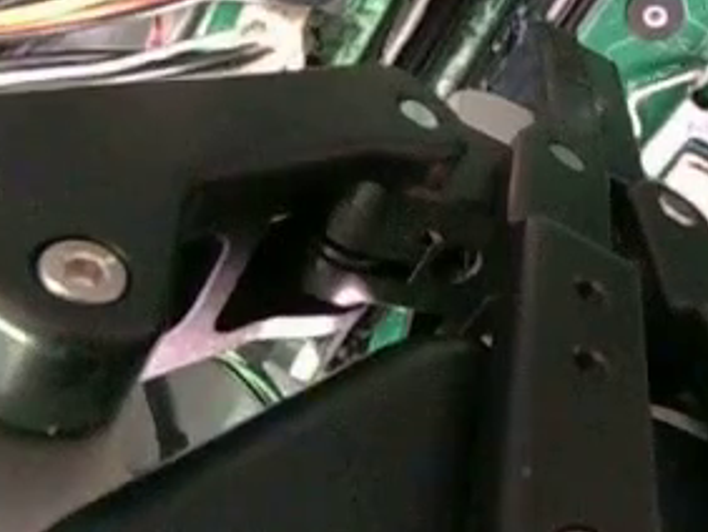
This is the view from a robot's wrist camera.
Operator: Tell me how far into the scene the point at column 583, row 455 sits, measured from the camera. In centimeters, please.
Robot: 7.5 centimeters
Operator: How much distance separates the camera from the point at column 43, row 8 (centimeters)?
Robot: 16.1 centimeters
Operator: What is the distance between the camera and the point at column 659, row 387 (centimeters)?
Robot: 10.5 centimeters
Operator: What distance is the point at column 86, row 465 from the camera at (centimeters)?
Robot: 7.8 centimeters
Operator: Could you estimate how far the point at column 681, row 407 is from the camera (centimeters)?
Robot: 10.0 centimeters
